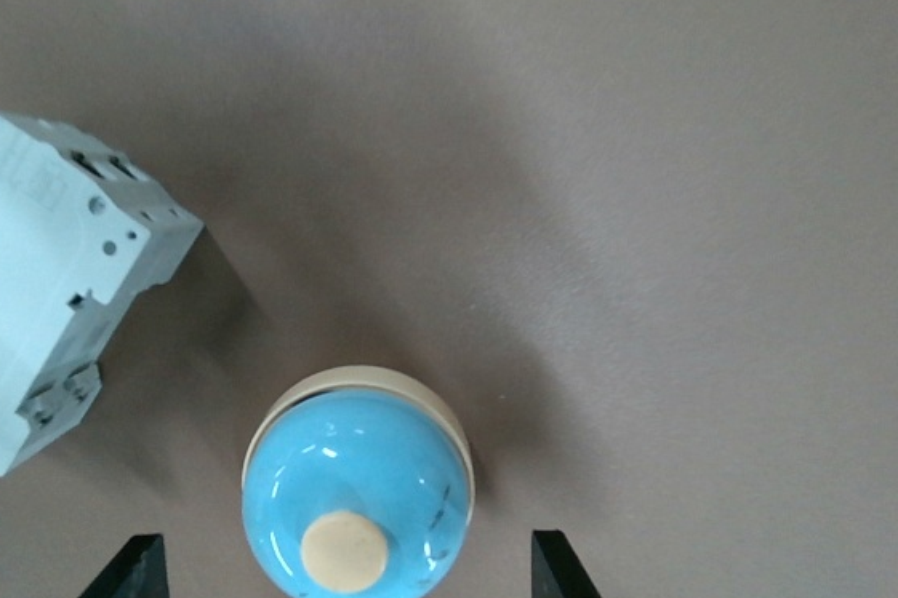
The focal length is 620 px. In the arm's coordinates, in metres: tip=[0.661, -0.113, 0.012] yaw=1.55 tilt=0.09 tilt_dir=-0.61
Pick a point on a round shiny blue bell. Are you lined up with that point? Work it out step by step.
Round shiny blue bell: pixel (356, 512)
Spot straight below the gripper: (348, 542)
Offset right in the image ≈ 0.004 m
Offset up in the image ≈ 0.019 m
Image right, in the arm's axes = (cos(yaw), sin(yaw)) = (cos(1.55), sin(1.55)) = (0.021, 1.000)
Image up, in the arm's axes = (-sin(yaw), cos(yaw)) = (-1.000, 0.021)
Move = offset right × image right + offset up × image up = 0.004 × (0.021, 1.000) + 0.019 × (-1.000, 0.021) = (-0.019, 0.004) m
New position = tip + move = (0.661, -0.113) + (-0.019, 0.004) = (0.642, -0.109) m
Distance to move = √((-0.019)² + 0.004²) = 0.019 m
Lined up (within 0.02 m)? 0.019 < 0.02, so yes
